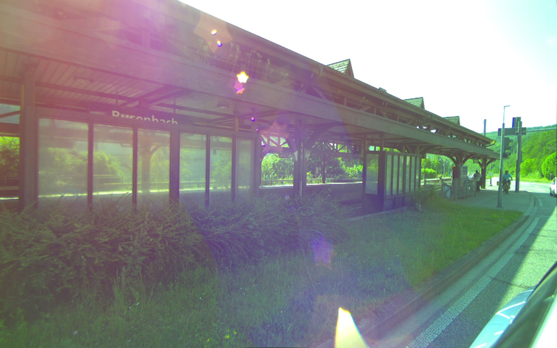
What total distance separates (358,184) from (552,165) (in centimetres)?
8185

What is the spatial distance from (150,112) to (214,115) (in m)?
1.98

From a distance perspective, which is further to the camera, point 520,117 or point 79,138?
point 520,117

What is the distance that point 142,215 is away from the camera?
439 centimetres

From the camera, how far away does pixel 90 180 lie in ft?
13.2

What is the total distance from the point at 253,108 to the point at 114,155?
295 cm

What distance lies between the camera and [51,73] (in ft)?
13.6

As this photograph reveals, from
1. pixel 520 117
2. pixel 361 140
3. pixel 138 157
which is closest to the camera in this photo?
pixel 138 157

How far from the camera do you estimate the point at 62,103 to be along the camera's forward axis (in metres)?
6.03

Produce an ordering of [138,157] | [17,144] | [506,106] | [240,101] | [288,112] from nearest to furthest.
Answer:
[138,157] < [240,101] < [288,112] < [17,144] < [506,106]

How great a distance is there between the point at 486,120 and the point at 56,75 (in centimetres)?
6066

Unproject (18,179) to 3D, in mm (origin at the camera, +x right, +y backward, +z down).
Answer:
(-14397, -16152, 465)

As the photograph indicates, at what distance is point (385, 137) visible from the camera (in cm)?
1236

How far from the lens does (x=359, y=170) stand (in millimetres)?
42068

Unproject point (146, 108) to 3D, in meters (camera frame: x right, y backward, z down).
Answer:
(-2.68, -6.03, -1.25)

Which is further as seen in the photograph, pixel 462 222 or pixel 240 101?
pixel 462 222

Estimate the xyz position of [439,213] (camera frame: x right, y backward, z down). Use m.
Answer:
(5.30, -9.28, 1.32)

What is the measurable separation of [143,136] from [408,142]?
43.5 ft

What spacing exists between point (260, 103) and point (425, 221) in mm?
5707

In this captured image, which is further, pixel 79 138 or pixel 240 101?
pixel 240 101

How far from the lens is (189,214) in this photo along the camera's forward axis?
12.1 metres

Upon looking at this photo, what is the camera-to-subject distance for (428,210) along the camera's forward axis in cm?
1025

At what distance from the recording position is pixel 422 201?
10956 mm
